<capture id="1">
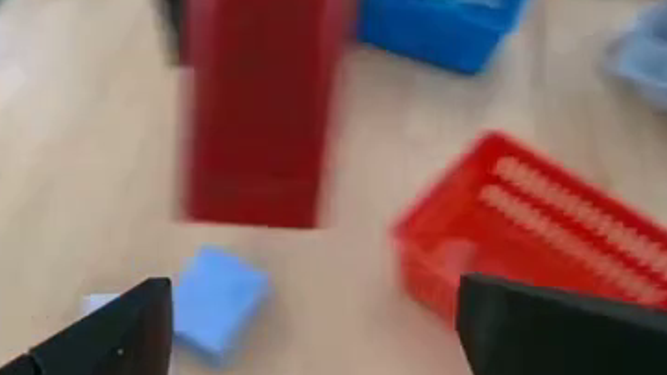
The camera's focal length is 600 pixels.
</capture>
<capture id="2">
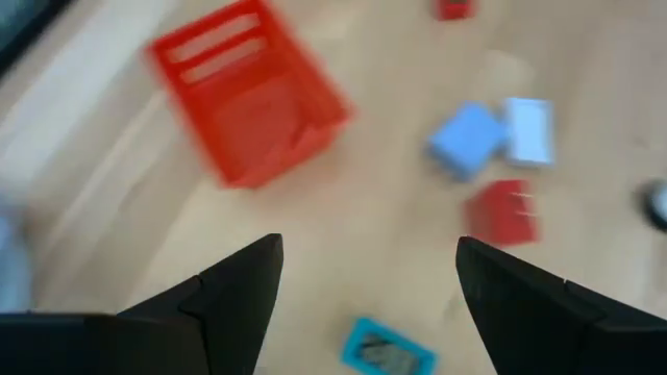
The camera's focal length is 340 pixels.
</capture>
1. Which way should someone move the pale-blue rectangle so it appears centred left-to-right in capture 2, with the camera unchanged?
left
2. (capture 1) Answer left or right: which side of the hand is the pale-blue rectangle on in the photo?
left
